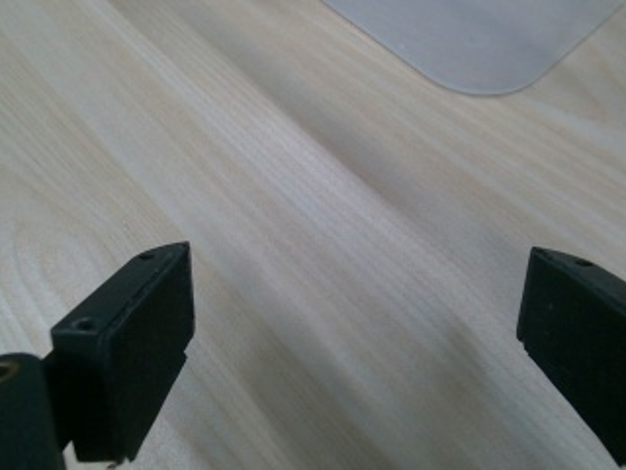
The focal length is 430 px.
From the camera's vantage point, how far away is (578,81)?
152mm

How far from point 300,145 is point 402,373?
79 mm

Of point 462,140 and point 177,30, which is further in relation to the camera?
point 177,30

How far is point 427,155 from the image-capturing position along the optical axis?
0.465 ft

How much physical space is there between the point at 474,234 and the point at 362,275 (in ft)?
0.121

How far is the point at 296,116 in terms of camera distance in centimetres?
14.9

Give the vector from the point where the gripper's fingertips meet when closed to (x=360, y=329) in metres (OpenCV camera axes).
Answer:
(0.004, 0.020, 0.008)

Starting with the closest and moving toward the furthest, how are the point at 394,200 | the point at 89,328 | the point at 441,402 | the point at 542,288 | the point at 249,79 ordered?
the point at 89,328
the point at 542,288
the point at 441,402
the point at 394,200
the point at 249,79

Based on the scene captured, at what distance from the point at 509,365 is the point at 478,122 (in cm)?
8.1

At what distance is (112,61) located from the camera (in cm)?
16.2

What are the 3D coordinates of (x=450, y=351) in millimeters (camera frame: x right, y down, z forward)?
(38, 32, 117)

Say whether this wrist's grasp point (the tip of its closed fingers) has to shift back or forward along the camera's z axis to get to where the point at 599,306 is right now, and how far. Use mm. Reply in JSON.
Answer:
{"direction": "back", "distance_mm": 42}

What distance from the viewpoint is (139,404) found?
0.229 ft

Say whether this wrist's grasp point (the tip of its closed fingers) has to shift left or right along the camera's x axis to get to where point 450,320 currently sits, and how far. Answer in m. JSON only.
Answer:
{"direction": "right", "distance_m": 0.030}

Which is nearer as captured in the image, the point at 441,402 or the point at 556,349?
the point at 556,349

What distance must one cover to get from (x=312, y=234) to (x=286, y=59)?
72 mm

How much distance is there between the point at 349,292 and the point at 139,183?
78 millimetres

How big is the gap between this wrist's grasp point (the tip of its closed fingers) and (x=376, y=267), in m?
0.018

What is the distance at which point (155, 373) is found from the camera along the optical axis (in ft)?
0.247

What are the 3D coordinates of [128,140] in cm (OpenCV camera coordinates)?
(-6.4, -3.3, 14.7)

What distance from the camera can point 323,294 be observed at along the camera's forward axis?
0.124 meters

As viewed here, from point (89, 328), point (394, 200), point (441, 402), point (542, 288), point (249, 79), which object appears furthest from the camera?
point (249, 79)

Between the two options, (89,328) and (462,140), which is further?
(462,140)

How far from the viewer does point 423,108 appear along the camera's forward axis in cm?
14.9

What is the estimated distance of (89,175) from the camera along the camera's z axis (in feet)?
0.467

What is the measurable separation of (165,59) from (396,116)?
9.0 cm

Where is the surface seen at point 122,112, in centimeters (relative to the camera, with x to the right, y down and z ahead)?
(-6.8, -4.4, 15.2)
